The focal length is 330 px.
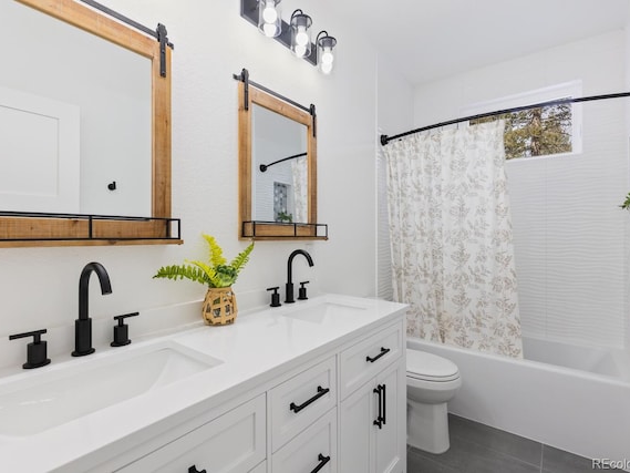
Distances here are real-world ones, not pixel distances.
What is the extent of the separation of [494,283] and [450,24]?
5.76ft

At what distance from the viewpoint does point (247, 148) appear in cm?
143

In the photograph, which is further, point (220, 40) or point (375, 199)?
point (375, 199)

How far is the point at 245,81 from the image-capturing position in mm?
1435

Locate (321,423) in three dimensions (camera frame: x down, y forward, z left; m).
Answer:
(0.58, 1.02, -0.02)

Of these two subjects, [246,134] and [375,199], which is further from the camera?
[375,199]

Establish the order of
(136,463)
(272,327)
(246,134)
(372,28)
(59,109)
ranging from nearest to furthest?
(136,463) < (59,109) < (272,327) < (246,134) < (372,28)

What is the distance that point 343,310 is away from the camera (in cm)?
160

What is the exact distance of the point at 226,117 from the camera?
137 cm

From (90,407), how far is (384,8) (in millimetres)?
2449

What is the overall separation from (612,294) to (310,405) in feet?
8.33

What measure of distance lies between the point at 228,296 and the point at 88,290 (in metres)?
0.45

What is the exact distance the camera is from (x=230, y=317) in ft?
4.04

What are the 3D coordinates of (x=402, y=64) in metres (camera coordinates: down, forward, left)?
(-1.45, 2.79, -0.74)

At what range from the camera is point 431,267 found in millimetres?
2360

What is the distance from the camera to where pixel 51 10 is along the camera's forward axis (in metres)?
0.90

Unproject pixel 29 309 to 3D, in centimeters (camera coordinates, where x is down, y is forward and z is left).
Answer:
(20, 87, 77)

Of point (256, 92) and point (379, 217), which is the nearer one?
point (256, 92)

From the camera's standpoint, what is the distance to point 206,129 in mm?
1298

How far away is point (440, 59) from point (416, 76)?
0.32 metres

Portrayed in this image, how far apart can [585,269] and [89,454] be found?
9.97 feet

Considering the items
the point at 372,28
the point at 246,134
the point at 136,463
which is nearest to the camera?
the point at 136,463

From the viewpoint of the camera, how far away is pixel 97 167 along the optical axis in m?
0.99
